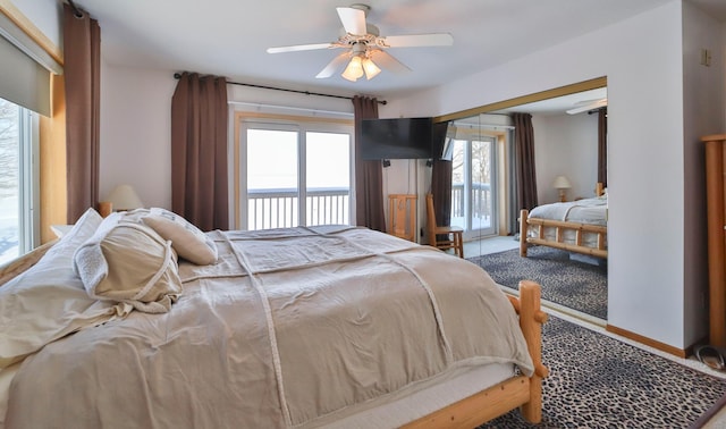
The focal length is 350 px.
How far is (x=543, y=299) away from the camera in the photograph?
333cm

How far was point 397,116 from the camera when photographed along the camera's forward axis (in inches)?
198

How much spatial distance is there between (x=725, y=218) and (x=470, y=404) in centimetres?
217

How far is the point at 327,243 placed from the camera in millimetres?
2281

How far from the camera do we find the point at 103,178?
11.5ft

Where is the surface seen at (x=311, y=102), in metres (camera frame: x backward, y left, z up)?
(-4.42, 0.65, 1.41)

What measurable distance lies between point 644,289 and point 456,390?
1914 millimetres

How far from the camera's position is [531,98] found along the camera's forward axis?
3.25 metres

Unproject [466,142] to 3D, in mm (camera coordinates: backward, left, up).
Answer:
(-4324, -1280, 888)

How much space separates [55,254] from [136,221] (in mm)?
322

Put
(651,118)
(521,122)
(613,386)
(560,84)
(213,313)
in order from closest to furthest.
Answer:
1. (213,313)
2. (613,386)
3. (651,118)
4. (560,84)
5. (521,122)

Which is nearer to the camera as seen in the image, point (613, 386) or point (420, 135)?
point (613, 386)

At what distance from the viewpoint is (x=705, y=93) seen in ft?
7.86

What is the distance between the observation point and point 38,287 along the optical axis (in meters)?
1.05

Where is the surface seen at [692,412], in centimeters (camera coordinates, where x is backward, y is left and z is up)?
(-174, -164, -98)

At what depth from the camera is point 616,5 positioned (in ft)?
7.61

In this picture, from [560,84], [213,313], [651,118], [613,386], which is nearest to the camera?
[213,313]

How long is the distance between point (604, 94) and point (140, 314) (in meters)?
3.31

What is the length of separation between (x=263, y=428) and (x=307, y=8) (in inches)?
96.2

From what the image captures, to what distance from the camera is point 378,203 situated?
4.79 metres

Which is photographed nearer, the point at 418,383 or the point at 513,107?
the point at 418,383

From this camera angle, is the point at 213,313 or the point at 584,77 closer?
the point at 213,313

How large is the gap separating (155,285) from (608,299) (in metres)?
3.04
